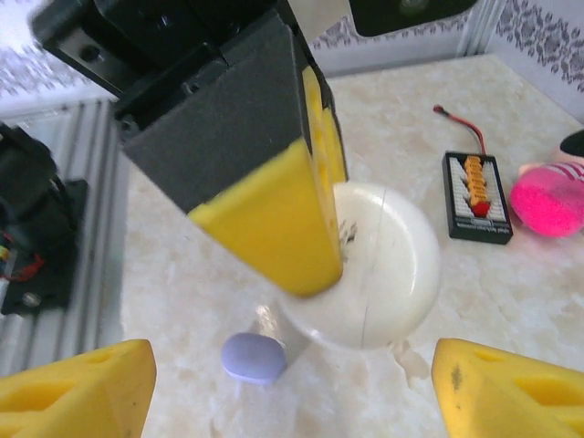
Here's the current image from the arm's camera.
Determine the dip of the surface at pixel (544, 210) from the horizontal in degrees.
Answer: 71°
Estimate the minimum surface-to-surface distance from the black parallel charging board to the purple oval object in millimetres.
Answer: 240 millimetres
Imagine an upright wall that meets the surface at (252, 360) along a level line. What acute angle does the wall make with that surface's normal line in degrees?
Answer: 6°
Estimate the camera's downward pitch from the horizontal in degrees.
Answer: 50°
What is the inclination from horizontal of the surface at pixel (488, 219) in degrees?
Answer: 4°
